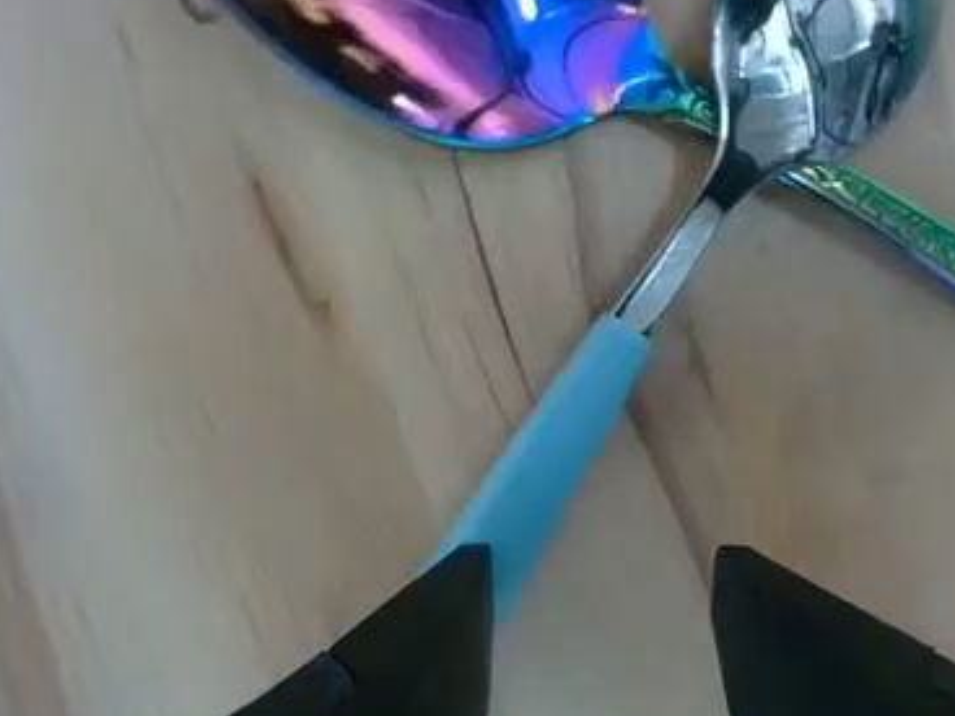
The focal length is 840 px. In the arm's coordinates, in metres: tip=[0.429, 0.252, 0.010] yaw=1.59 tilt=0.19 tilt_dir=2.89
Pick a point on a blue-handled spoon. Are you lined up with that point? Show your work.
Blue-handled spoon: pixel (548, 439)
Going straight down, the gripper lands at: (595, 552)
Error right in the image ≈ -0.007 m
Error up in the image ≈ 0.017 m
Image right, in the arm's axes = (cos(yaw), sin(yaw)) = (cos(1.59), sin(1.59)) = (-0.019, 1.000)
Image up, in the arm's axes = (-sin(yaw), cos(yaw)) = (-1.000, -0.019)
Move = error right × image right + error up × image up = -0.007 × (-0.019, 1.000) + 0.017 × (-1.000, -0.019) = (-0.017, -0.007) m
Target = tip + move = (0.429, 0.252) + (-0.017, -0.007) = (0.412, 0.245) m
Length of the move = √((-0.017)² + (-0.007)²) = 0.018 m
Lined up (within 0.02 m)? 0.018 < 0.02, so yes
